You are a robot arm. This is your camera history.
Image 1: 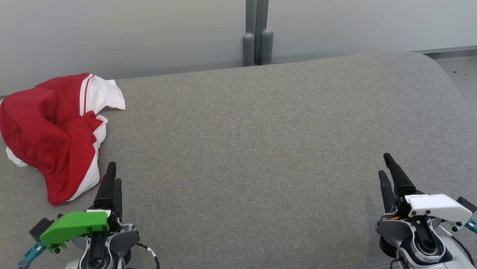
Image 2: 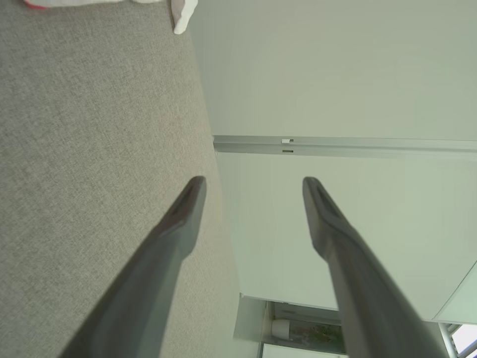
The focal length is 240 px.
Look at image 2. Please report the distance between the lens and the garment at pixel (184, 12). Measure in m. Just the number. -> 0.259
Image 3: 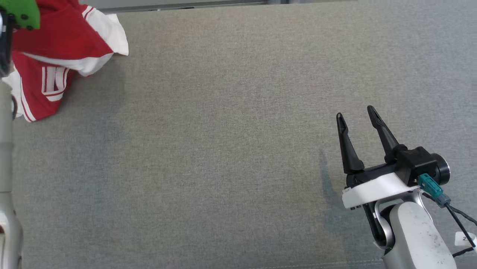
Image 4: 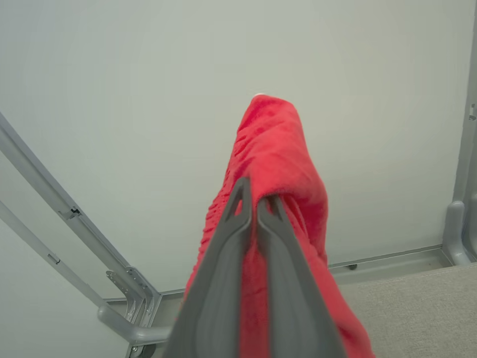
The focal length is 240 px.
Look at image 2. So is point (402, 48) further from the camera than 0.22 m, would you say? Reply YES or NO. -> YES.
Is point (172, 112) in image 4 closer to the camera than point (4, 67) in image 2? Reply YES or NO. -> NO.
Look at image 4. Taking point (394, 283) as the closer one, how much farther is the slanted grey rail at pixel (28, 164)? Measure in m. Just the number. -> 0.170
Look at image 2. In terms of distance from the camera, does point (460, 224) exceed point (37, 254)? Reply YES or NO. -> YES.
